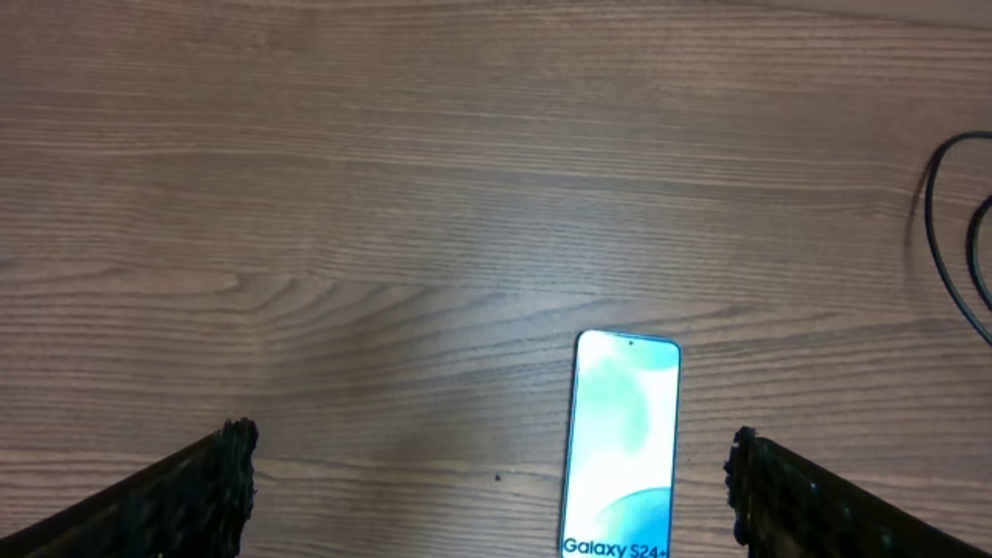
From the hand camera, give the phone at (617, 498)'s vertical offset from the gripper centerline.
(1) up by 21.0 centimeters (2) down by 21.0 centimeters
2

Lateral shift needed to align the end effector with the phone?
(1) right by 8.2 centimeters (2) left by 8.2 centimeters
1

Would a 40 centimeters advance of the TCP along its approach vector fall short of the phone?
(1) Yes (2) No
2

